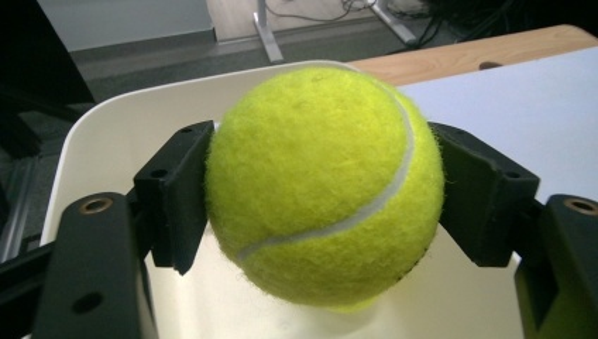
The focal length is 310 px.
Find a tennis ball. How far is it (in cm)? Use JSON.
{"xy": [325, 180], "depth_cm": 5.5}
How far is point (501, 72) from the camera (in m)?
0.45
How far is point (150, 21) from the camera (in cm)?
151.1
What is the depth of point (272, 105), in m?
0.06
